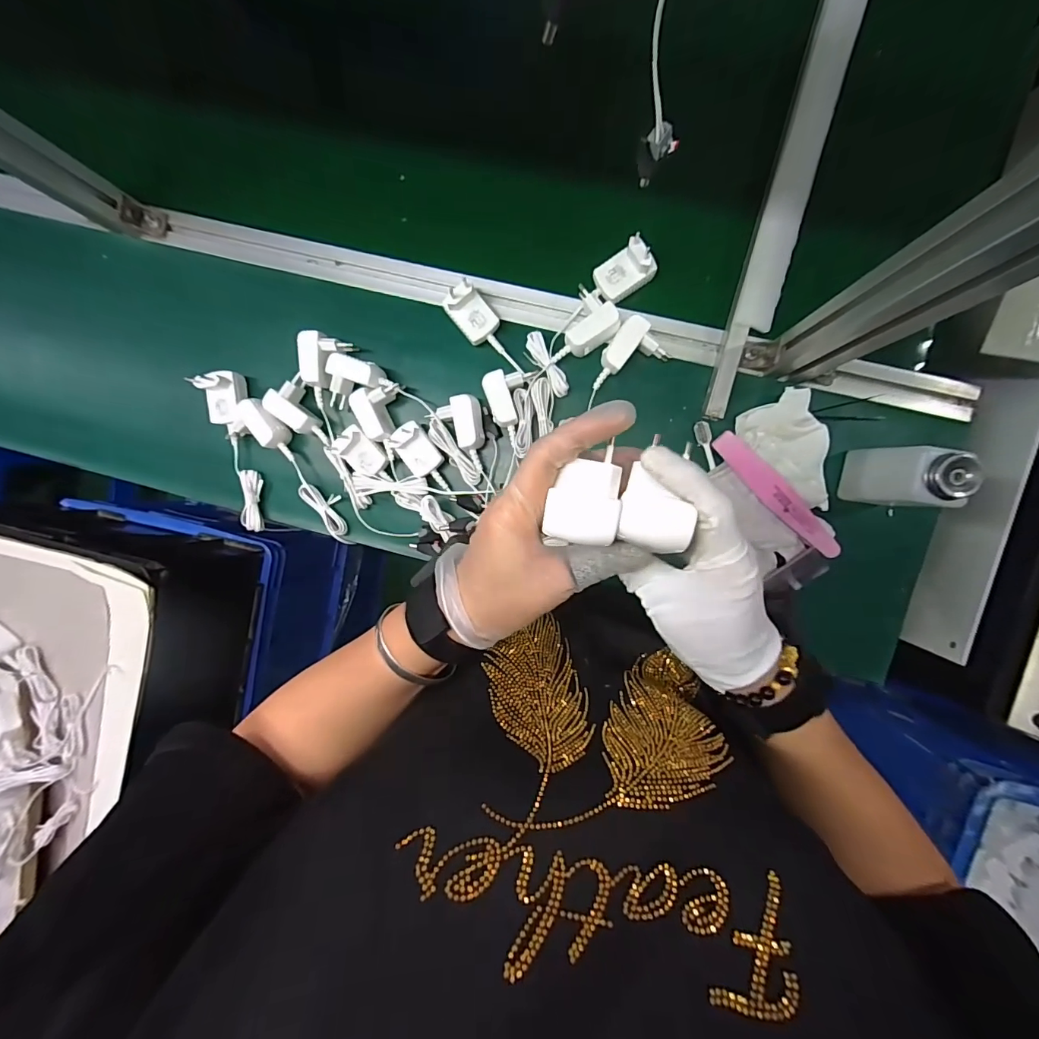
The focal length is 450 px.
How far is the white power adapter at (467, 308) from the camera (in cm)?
49.6
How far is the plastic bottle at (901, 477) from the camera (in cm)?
43.0
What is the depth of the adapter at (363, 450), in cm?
51.6
